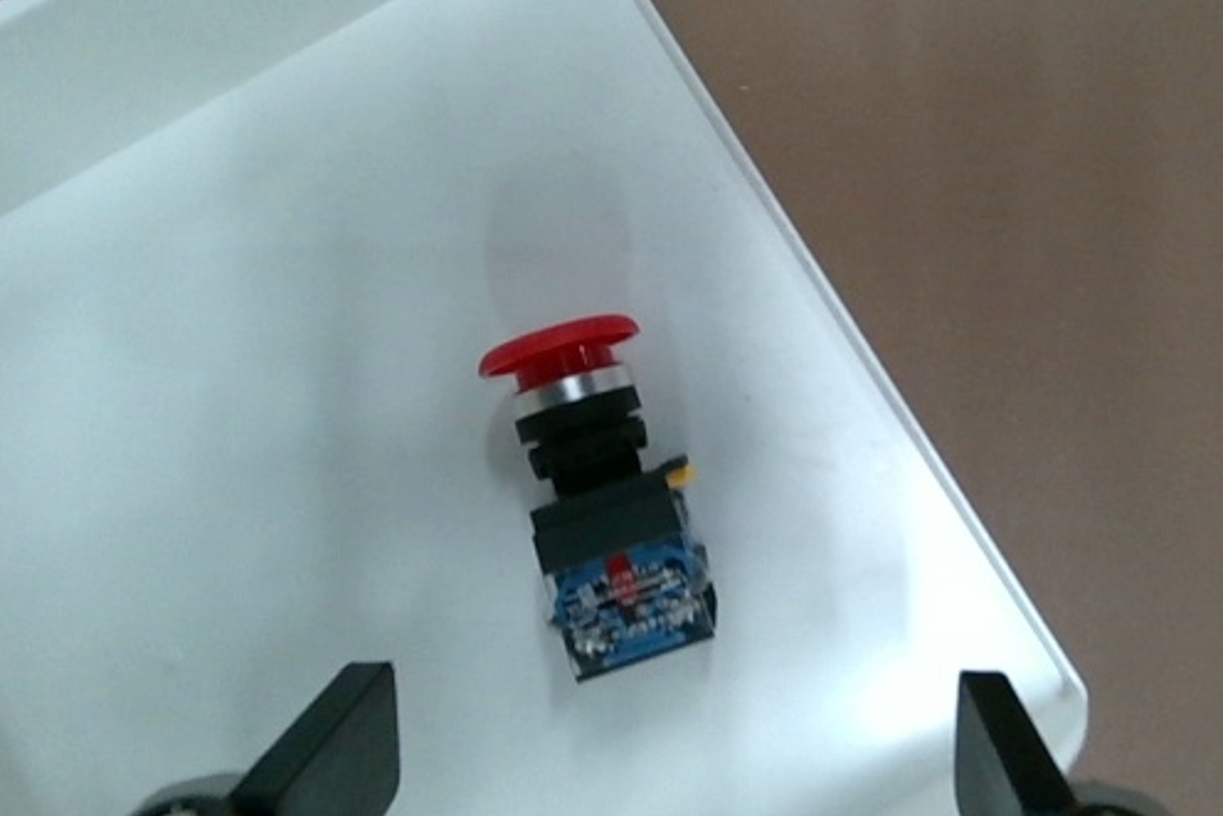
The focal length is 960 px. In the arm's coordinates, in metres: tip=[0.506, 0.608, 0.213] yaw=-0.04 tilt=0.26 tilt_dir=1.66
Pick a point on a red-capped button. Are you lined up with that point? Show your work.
Red-capped button: pixel (602, 489)
Spot straight below the gripper: (707, 644)
Offset right in the image ≈ -0.022 m
Offset up in the image ≈ 0.035 m
Image right, in the arm's axes = (cos(yaw), sin(yaw)) = (cos(-0.04), sin(-0.04)) = (0.999, -0.040)
Image up, in the arm's axes = (-sin(yaw), cos(yaw)) = (0.040, 0.999)
Move = offset right × image right + offset up × image up = -0.022 × (0.999, -0.040) + 0.035 × (0.040, 0.999) = (-0.021, 0.036) m
Target = tip + move = (0.506, 0.608) + (-0.021, 0.036) = (0.485, 0.644) m
Distance to move = √((-0.021)² + 0.036²) = 0.042 m
Lined up (within 0.02 m)? 0.042 ≥ 0.02, so no
